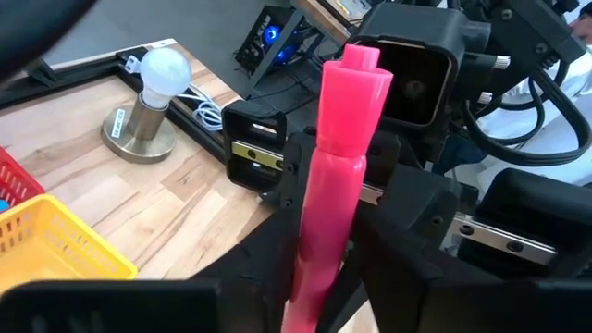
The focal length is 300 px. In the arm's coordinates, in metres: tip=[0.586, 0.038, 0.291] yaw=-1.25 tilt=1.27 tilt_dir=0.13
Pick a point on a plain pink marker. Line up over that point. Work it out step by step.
Plain pink marker: at (338, 176)
Going straight down, the gripper lands: below the picture
Error right in the picture ~ -0.014 m
Error up in the picture ~ -0.007 m, after correcting for the viewing angle (in raw pixels, the point is above the landing spot)
Picture right, in the arm's axes = (cos(yaw), sin(yaw)) = (cos(-1.25), sin(-1.25)) = (0.315, -0.949)
Picture up, in the arm's axes = (-sin(yaw), cos(yaw)) = (0.949, 0.315)
Move = error right * picture right + error up * picture up = -0.014 * (0.315, -0.949) + (-0.007) * (0.949, 0.315) = (-0.011, 0.011) m
Target = tip + move = (0.586, 0.038) + (-0.011, 0.011) = (0.575, 0.049) m
Length of the move = sqrt((-0.011)**2 + 0.011**2) = 0.016 m
Lined up already (within 0.02 m)? 0.016 < 0.02, so yes
